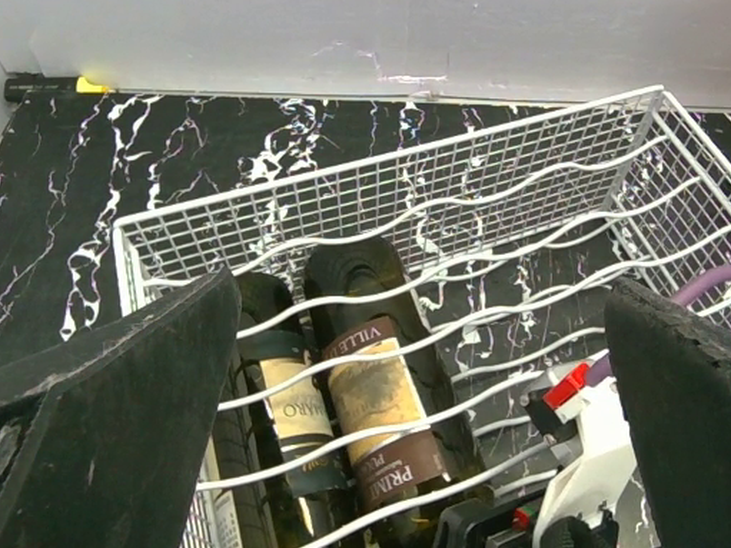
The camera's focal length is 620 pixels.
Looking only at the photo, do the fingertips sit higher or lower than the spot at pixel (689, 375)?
higher
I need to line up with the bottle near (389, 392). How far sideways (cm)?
left by 1.9 cm
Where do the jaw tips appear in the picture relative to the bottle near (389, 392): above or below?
above
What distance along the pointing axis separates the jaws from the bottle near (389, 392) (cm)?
6.9 cm
